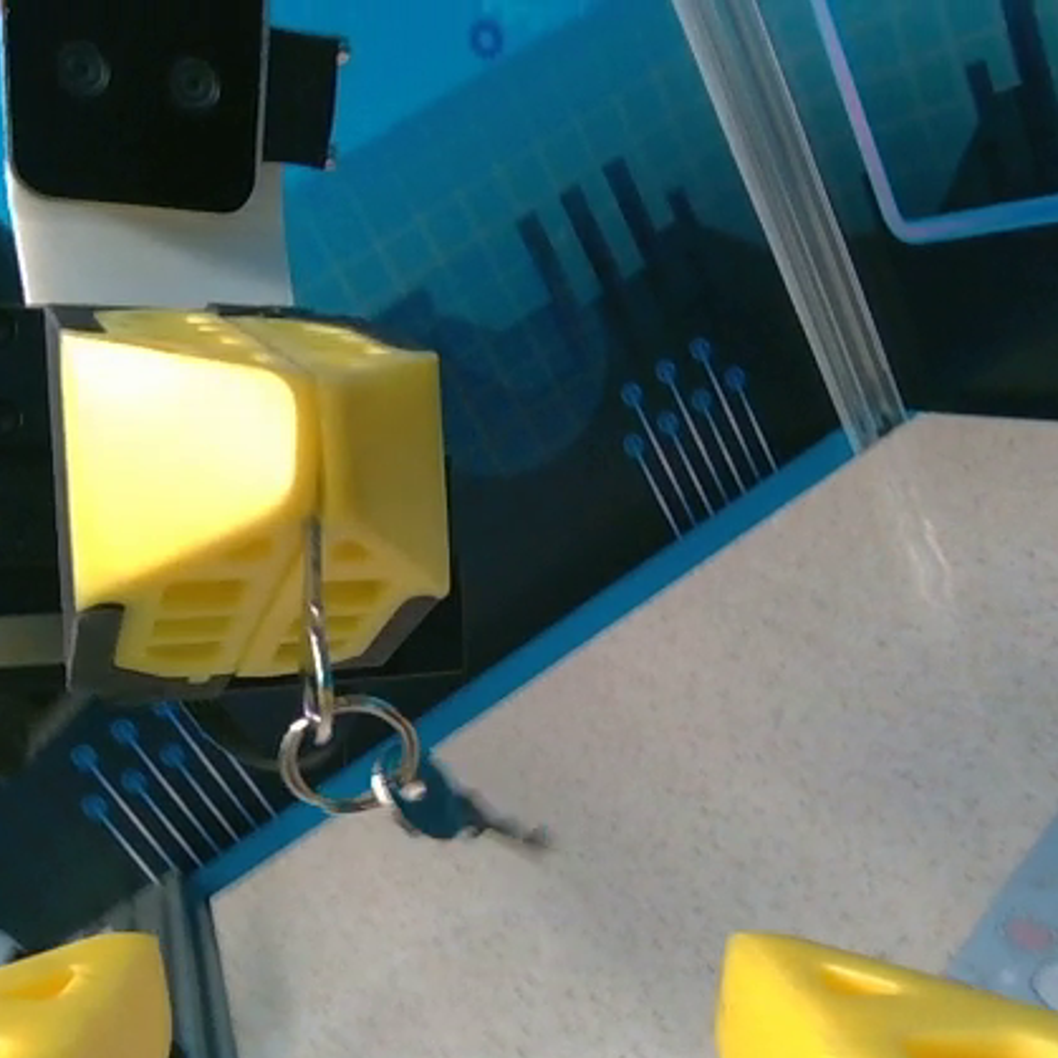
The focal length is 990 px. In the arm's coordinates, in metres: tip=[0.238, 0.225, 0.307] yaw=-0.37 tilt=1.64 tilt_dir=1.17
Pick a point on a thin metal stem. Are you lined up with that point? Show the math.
Thin metal stem: at (314, 619)
Where the gripper would land if it went straight down: below the image
Gap right in the image ≈ -0.005 m
Gap up in the image ≈ 0.044 m
Image right, in the arm's axes = (cos(yaw), sin(yaw)) = (cos(-0.37), sin(-0.37)) = (0.932, -0.362)
Image up, in the arm's axes = (-sin(yaw), cos(yaw)) = (0.362, 0.932)
Move = gap right · image right + gap up · image up = -0.005 · (0.932, -0.362) + 0.044 · (0.362, 0.932) = (0.011, 0.043) m
New position = tip + move = (0.238, 0.225) + (0.011, 0.043) = (0.249, 0.268) m
Distance to move = √(0.011² + 0.043²) = 0.044 m
Lined up (within 0.02 m)? 0.044 ≥ 0.02, so no
